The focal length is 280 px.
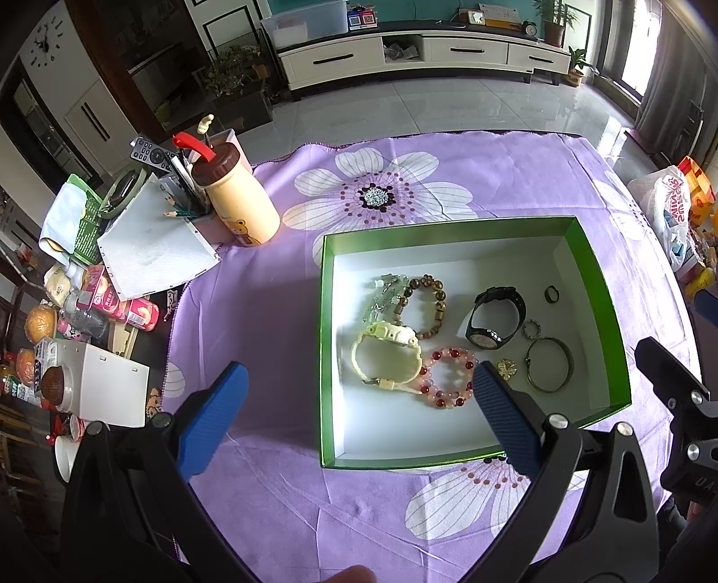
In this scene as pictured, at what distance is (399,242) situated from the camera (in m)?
0.270

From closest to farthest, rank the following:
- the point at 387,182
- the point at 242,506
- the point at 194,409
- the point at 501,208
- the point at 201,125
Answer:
the point at 194,409, the point at 242,506, the point at 201,125, the point at 501,208, the point at 387,182

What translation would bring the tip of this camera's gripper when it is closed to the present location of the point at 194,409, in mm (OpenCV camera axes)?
(-54, 6, -59)

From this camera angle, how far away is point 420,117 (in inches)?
46.45

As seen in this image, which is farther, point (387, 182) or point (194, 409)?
point (387, 182)

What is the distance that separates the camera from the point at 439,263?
304mm

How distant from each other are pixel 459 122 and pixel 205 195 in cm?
127.0

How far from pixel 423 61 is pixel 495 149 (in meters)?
1.431

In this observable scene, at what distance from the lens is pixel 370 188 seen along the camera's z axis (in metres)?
0.375

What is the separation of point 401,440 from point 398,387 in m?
0.054

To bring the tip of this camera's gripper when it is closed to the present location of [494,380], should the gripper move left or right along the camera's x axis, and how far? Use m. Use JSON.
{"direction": "right", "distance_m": 0.052}

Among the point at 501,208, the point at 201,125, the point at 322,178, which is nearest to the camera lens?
the point at 201,125

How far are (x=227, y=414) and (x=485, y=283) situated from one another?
279 millimetres

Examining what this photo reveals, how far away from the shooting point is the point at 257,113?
4.267 feet

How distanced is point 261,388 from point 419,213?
28.6cm

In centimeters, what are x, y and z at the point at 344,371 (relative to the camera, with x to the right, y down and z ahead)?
(-1.5, 8.7, 26.7)

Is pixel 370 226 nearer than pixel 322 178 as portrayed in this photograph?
Yes

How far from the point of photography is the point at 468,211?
1.099 feet

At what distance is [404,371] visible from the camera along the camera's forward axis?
250 millimetres

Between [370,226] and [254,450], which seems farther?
[370,226]

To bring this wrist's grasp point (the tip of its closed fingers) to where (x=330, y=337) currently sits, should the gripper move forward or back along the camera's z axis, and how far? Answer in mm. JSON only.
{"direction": "forward", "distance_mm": 108}

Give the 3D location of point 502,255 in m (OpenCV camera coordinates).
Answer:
(0.168, -0.033, 0.290)

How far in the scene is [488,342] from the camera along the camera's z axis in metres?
0.239

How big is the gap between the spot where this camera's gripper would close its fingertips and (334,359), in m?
0.123

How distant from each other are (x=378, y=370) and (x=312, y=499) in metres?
0.155

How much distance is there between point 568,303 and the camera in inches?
10.00

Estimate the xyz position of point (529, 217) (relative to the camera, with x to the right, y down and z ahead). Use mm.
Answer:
(169, -66, 232)
